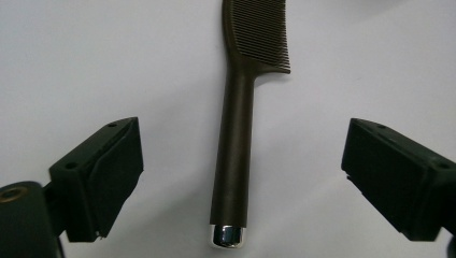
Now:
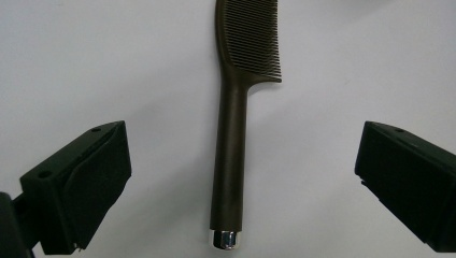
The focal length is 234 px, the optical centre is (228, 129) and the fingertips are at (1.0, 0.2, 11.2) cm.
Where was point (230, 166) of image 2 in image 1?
[235, 154]
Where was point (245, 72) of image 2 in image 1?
[253, 61]
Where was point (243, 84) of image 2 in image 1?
[250, 70]
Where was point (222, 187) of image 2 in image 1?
[224, 176]
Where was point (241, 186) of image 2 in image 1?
[246, 177]
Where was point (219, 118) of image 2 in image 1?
[224, 105]
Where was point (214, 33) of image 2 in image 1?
[221, 24]
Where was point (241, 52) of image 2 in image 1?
[248, 42]
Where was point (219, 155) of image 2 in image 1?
[224, 141]
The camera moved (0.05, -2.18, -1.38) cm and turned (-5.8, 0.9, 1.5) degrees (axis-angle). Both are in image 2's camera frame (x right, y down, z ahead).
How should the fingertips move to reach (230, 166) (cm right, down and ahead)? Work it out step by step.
Same point in image 1: (235, 154)
Lens distortion: small
Without the rotation = (235, 154) rotated by (5.8, -0.9, -1.5) degrees = (232, 130)
Disparity in y = 130 - 166 = -36 px
Pixels from centre = 130 - 129 = 1 px
Depth = (focal length * move down - pixels from centre * move ahead) / disparity = (234 * (-2.18) - 1 * (-1.38)) / (-36) = (-510.12 - (-1.38)) / (-36) = -508.74 / (-36) = 14.1 cm
Right of the camera = (x - centre x) * depth / focal length = (230 - 228) * 14.1 / 234 = 0.1 cm
Down from the camera = (y - centre y) * depth / focal length = (166 - 129) * 14.1 / 234 = 2.2 cm
From the fingertips = (right, down, depth) - fingertips = (0.1, 2.2, 14.1) - (1.0, 0.2, 11.2) = (-0.9, 2.0, 2.9) cm
Between the fingers? no
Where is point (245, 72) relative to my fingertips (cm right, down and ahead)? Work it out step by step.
Same point in image 1: (253, 61)
Lens distortion: small
Without the rotation = (253, 61) rotated by (5.8, -0.9, -1.5) degrees = (248, 34)
Disparity in y = 34 - 72 = -38 px
Pixels from centre = 34 - 129 = -95 px
Depth = (focal length * move down - pixels from centre * move ahead) / disparity = (234 * (-2.18) - (-95) * (-1.38)) / (-38) = (-510.12 - 131.1) / (-38) = -641.22 / (-38) = 16.9 cm
Right of the camera = (x - centre x) * depth / focal length = (245 - 228) * 16.9 / 234 = 1.2 cm
Down from the camera = (y - centre y) * depth / focal length = (72 - 129) * 16.9 / 234 = -4.1 cm
From the fingertips = (right, down, depth) - fingertips = (1.2, -4.1, 16.9) - (1.0, 0.2, 11.2) = (0.2, -4.3, 5.7) cm
Between the fingers? no
